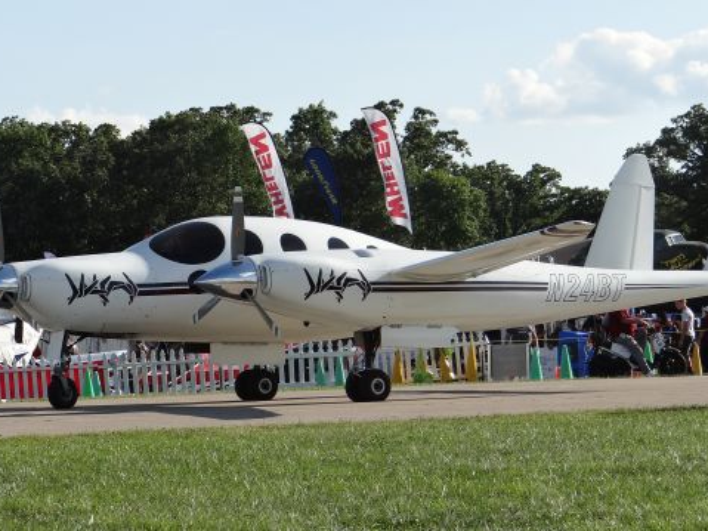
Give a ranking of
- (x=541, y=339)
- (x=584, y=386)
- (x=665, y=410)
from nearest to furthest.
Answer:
(x=665, y=410), (x=584, y=386), (x=541, y=339)

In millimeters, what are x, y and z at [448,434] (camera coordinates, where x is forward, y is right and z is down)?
(12310, 823, 1466)

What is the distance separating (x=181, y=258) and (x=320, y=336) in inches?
97.4

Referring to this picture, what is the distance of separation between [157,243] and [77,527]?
494 inches

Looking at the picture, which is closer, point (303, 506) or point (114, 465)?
point (303, 506)

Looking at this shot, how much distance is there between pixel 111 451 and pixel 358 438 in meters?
2.09

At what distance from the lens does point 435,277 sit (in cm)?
2000

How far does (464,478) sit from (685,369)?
2141 centimetres

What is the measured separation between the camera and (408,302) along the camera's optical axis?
65.1 feet

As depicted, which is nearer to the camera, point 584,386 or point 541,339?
point 584,386

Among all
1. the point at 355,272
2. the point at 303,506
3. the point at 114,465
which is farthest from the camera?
the point at 355,272

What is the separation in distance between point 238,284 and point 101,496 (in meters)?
9.70

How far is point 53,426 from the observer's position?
15595 millimetres

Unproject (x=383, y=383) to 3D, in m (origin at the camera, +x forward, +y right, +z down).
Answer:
(19.76, 0.41, 1.65)

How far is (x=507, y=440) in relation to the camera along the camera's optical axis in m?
11.6

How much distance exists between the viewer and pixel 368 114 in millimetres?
43593

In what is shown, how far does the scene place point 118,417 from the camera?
1712cm

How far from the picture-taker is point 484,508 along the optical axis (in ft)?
25.8

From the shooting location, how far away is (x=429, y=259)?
19.7 m

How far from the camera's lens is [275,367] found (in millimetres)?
22597

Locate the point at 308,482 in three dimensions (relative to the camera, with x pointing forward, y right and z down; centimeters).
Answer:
(908, -29, 139)

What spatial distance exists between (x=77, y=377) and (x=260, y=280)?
11460mm
